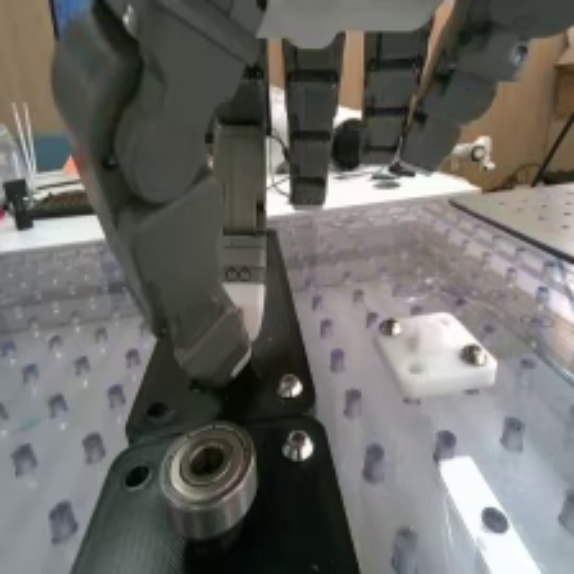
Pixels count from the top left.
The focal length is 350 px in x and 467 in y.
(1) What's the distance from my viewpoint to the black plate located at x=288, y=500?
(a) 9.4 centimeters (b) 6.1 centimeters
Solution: a
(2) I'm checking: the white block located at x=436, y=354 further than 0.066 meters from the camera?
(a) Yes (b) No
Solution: a
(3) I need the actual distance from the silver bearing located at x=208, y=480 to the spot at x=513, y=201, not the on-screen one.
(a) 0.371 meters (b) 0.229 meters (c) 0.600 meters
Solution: a
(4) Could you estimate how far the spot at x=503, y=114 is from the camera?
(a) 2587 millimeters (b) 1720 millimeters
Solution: a
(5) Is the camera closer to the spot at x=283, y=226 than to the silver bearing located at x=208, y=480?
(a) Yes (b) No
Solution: b
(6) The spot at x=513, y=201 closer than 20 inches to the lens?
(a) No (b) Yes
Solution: b
